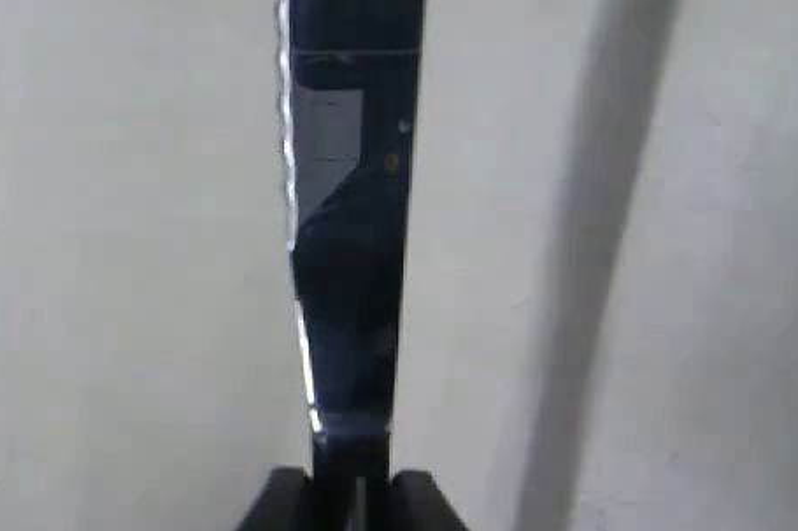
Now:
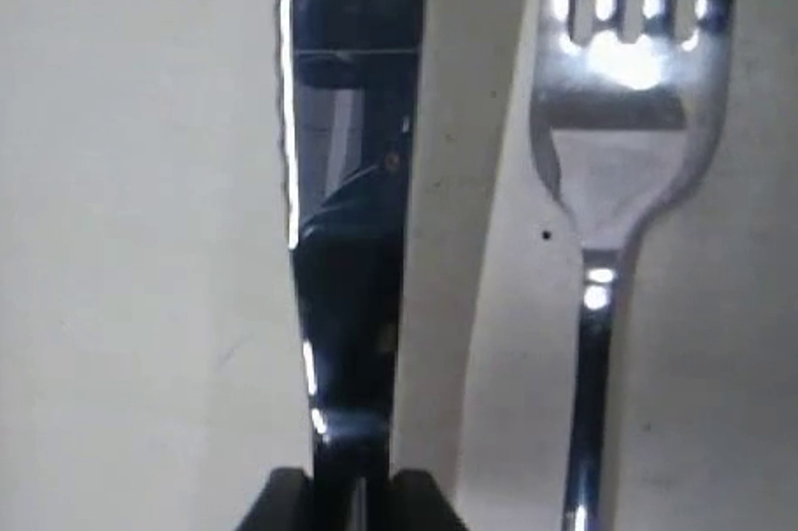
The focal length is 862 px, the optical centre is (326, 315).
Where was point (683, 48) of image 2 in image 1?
out of view
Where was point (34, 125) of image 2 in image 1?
hidden
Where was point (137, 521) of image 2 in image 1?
[415, 449]
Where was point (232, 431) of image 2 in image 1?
[515, 375]
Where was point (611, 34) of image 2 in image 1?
out of view
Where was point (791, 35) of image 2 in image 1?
out of view
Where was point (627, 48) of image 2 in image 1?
out of view
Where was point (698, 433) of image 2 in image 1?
out of view
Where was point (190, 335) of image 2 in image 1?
[485, 289]
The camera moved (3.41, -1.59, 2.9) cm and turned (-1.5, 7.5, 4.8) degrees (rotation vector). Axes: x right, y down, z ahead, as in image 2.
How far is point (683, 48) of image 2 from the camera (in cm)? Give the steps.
Match in image 1: out of view, so can't triangulate
Depth by eye: about 12.0 cm
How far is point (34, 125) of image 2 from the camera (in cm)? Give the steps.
Match in image 1: hidden, so can't triangulate
Depth by eye: about 16.6 cm
